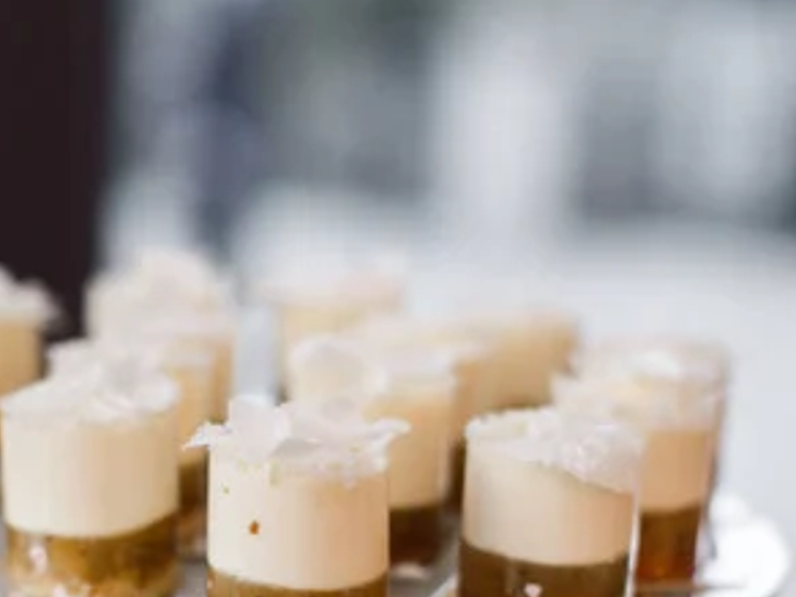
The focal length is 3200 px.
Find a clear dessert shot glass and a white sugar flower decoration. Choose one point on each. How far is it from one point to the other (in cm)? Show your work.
Clear dessert shot glass: at (298, 532), depth ≈ 81.2 cm
White sugar flower decoration: at (301, 434), depth ≈ 81.2 cm
Difference in the image plane ≈ 2.5 cm
Depth difference = 81.2 - 81.2 = 0.0 cm
Straight-line distance = sqrt(difference in the image plane^2 + depth difference^2) = sqrt(2.5^2 + 0.0^2) = 2.5 cm
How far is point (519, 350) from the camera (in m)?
1.037
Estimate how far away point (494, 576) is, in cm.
84.9
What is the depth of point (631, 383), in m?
0.935
